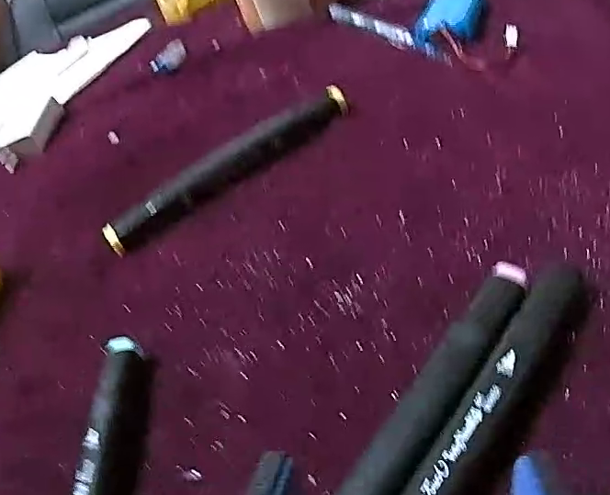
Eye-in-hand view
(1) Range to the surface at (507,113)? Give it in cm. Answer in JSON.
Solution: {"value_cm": 26.4}
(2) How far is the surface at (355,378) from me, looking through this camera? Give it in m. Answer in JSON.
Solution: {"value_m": 0.185}
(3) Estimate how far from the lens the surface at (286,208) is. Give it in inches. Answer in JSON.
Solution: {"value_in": 10.4}
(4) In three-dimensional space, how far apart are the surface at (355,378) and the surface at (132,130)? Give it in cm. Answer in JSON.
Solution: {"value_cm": 28.7}
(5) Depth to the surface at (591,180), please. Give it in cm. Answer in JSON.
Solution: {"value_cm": 21.4}
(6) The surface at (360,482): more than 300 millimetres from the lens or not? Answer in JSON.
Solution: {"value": false}
